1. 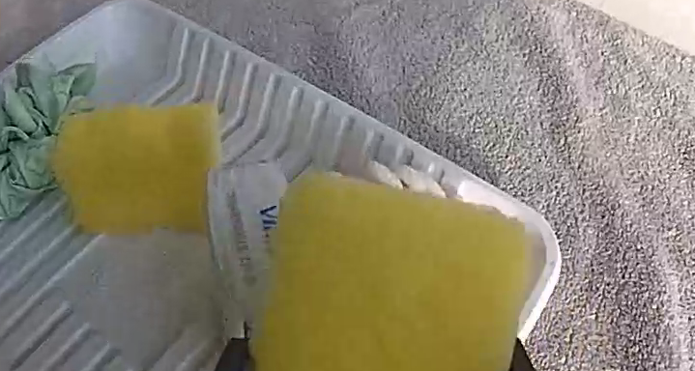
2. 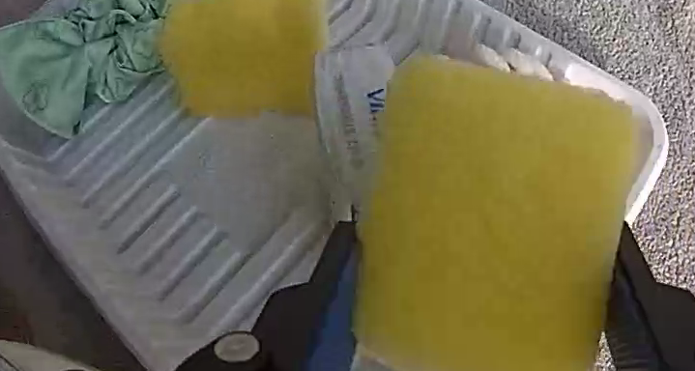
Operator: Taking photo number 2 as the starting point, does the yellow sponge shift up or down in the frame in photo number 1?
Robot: Down
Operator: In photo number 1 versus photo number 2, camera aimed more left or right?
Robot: Right
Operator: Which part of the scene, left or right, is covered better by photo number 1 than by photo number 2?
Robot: Right
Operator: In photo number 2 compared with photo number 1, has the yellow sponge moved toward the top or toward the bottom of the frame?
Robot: Toward the top
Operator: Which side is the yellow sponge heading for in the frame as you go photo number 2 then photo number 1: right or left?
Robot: Left
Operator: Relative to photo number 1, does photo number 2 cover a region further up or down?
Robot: Down
